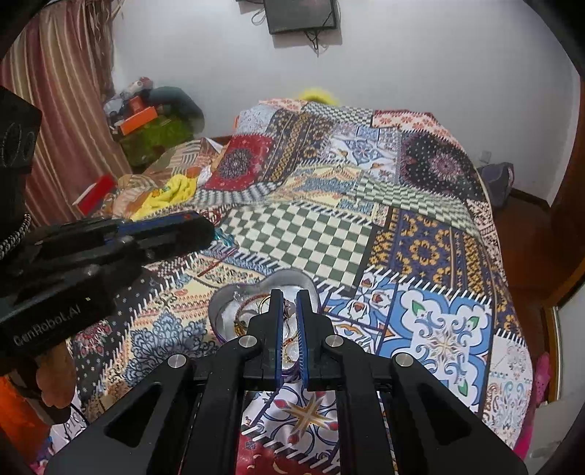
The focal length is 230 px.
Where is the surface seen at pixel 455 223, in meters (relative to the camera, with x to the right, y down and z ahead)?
(0.262, -0.028, 0.274)

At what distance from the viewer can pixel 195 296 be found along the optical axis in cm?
24.7

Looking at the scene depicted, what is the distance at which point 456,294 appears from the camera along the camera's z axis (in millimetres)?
196

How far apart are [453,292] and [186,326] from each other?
304mm

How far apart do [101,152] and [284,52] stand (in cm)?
154.5

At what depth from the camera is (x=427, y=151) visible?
1.657ft

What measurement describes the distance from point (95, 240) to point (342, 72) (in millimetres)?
1441

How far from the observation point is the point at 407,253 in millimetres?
249

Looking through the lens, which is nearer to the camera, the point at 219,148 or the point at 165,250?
the point at 165,250

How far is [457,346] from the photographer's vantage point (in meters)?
0.16

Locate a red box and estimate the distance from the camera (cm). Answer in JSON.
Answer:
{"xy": [93, 195], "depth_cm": 85.9}

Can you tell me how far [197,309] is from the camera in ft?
0.77

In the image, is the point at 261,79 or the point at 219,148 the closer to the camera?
the point at 219,148

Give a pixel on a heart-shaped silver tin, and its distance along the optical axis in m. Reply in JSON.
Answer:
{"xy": [292, 279], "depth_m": 0.214}

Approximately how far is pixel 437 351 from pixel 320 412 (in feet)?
0.40

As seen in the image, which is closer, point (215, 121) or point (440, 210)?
point (440, 210)

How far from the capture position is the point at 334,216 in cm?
29.6

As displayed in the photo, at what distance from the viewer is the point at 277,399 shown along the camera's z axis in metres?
0.15

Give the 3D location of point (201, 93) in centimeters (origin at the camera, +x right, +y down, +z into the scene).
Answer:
(-63.7, -112.7, 136.1)
